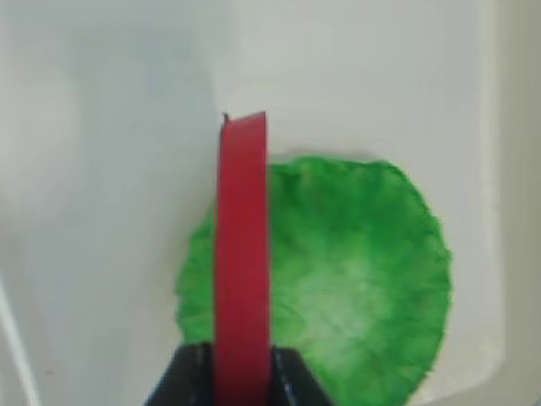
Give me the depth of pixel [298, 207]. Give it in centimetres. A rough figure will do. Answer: 26
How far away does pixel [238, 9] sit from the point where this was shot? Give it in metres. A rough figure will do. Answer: 0.26
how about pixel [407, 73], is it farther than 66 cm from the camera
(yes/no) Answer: No
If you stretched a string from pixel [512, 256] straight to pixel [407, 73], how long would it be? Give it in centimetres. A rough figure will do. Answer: 10
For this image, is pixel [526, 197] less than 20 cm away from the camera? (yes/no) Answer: No
